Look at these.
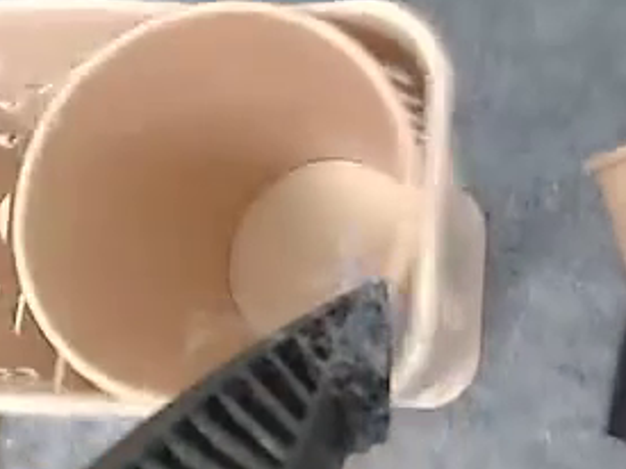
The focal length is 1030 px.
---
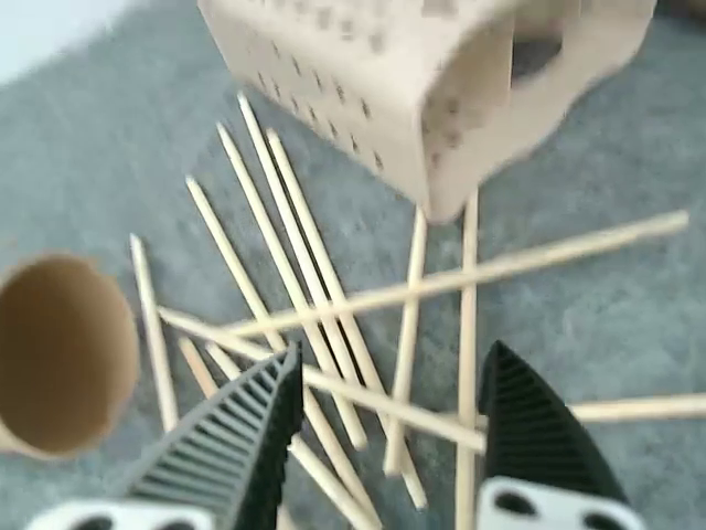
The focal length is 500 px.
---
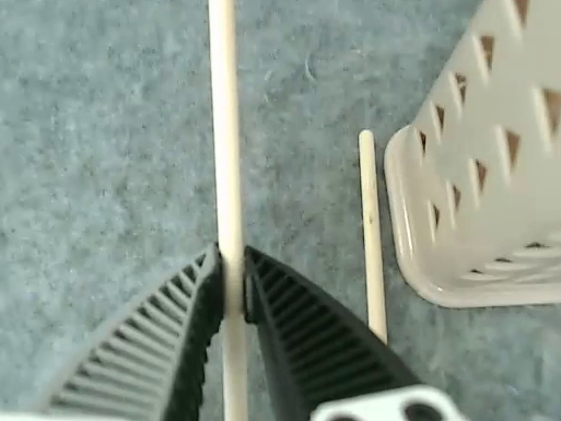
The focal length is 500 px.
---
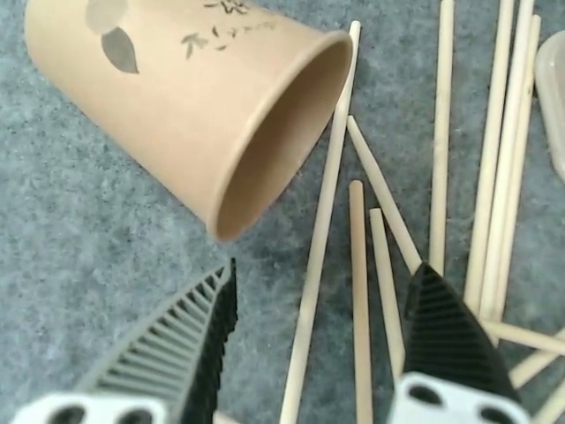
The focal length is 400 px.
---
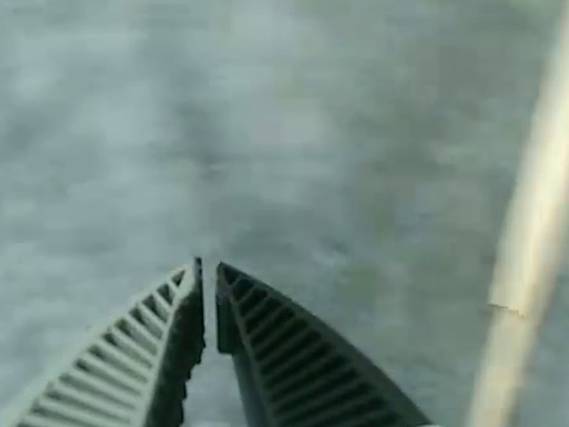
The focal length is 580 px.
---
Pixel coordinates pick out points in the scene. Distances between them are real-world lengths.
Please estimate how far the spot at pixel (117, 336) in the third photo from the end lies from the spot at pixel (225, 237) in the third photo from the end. Measured point to point, the spot at pixel (117, 336) in the third photo from the end and the spot at pixel (225, 237) in the third photo from the end are 1.6 inches apart.
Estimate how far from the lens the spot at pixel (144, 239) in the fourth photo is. The distance between the lens and the spot at pixel (144, 239) in the fourth photo is 6.0 inches.
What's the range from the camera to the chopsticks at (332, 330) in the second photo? The chopsticks at (332, 330) in the second photo is at a depth of 7.6 inches.
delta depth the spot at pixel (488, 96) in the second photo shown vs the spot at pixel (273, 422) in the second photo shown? The spot at pixel (488, 96) in the second photo shown sits deeper in the scene than the spot at pixel (273, 422) in the second photo shown, by 4.7 inches.
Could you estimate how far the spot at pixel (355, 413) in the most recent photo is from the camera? Relative to the camera, the spot at pixel (355, 413) in the most recent photo sits at a depth of 3.4 inches.
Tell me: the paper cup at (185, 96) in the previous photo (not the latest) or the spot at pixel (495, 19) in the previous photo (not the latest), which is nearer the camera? In the comparison between the paper cup at (185, 96) in the previous photo (not the latest) and the spot at pixel (495, 19) in the previous photo (not the latest), the closer to the camera is the paper cup at (185, 96) in the previous photo (not the latest).
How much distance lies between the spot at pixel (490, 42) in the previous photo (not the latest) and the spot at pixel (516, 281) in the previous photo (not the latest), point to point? The distance from the spot at pixel (490, 42) in the previous photo (not the latest) to the spot at pixel (516, 281) in the previous photo (not the latest) is 3.8 inches.
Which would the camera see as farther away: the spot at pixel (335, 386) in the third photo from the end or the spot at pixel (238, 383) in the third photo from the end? Comparing the spot at pixel (238, 383) in the third photo from the end and the spot at pixel (335, 386) in the third photo from the end, the more distant object is the spot at pixel (238, 383) in the third photo from the end.
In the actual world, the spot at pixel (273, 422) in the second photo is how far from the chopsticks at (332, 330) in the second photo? As the crow flies, the spot at pixel (273, 422) in the second photo to the chopsticks at (332, 330) in the second photo is 3.8 inches.
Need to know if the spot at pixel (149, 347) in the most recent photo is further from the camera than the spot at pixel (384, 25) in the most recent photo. No
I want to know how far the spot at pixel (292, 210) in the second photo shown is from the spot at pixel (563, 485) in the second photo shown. The distance from the spot at pixel (292, 210) in the second photo shown to the spot at pixel (563, 485) in the second photo shown is 6.7 inches.
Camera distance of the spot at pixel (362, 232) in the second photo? The spot at pixel (362, 232) in the second photo sits 8.4 inches from the camera.
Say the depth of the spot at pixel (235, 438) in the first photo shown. The spot at pixel (235, 438) in the first photo shown lies at roughly 4.3 inches from the camera.
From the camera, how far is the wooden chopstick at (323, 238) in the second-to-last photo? The wooden chopstick at (323, 238) in the second-to-last photo lies at roughly 5.9 inches from the camera.
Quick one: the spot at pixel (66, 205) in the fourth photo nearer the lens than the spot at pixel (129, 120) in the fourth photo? No
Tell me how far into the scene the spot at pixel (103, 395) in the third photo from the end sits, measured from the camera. The estimated depth of the spot at pixel (103, 395) in the third photo from the end from the camera is 3.2 inches.
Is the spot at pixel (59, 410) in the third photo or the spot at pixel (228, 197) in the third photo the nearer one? Out of the spot at pixel (59, 410) in the third photo and the spot at pixel (228, 197) in the third photo, closest to the camera is the spot at pixel (59, 410) in the third photo.
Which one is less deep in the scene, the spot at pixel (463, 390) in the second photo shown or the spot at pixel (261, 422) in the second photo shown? From the camera's viewpoint, the closer of the spot at pixel (463, 390) in the second photo shown and the spot at pixel (261, 422) in the second photo shown is the spot at pixel (261, 422) in the second photo shown.
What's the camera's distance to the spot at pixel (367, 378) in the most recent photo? The spot at pixel (367, 378) in the most recent photo lies at roughly 3.5 inches from the camera.
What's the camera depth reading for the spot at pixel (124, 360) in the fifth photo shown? The estimated depth of the spot at pixel (124, 360) in the fifth photo shown from the camera is 3.8 inches.
